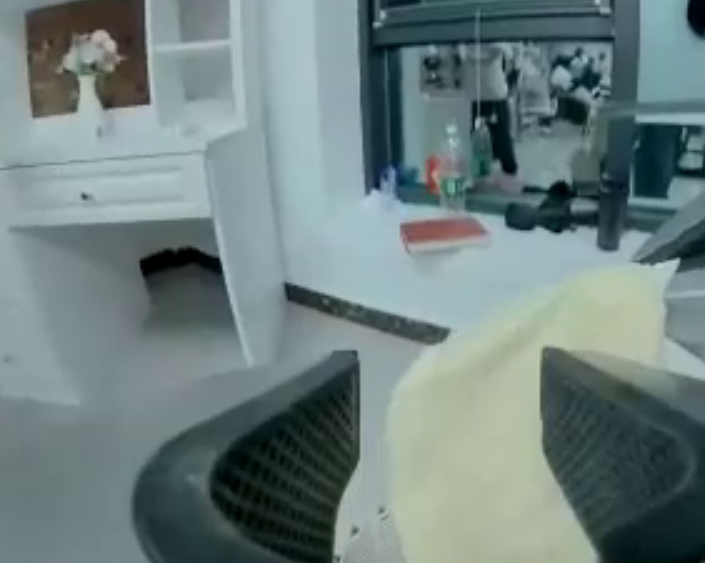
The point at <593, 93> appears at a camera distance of 0.98 m.
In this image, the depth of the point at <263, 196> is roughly 1.32 m.
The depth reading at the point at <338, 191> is 1.37 m.
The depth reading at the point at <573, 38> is 0.85 m.
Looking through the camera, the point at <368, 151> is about 1.42 m away.
